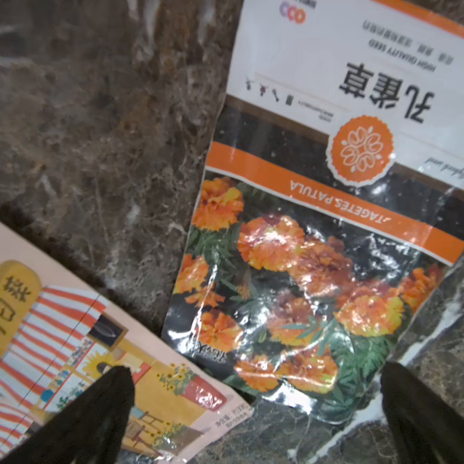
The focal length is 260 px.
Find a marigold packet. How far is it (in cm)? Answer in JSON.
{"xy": [384, 118], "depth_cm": 9.7}
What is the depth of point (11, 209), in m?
0.125
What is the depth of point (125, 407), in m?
0.092
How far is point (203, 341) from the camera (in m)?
0.141
